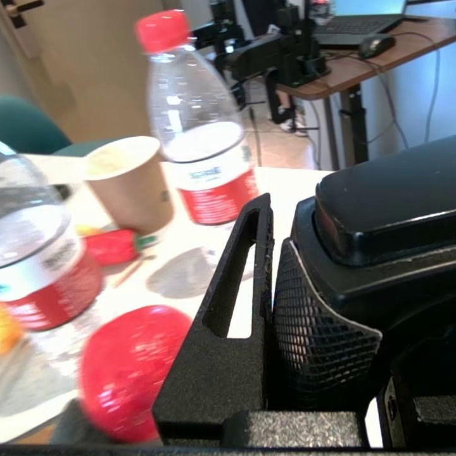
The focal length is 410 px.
Question: A rope from the camera is just long enough to reach the red ball at pixel x=133, y=347. Would it reach the paper cup at pixel x=124, y=178 too?
Answer: no

Question: If a portrait-mode effect kept the foreground crisp and blurred the background, which of the paper cup at pixel x=124, y=178 or the red ball at pixel x=133, y=347 would end up blurrier?
Answer: the paper cup

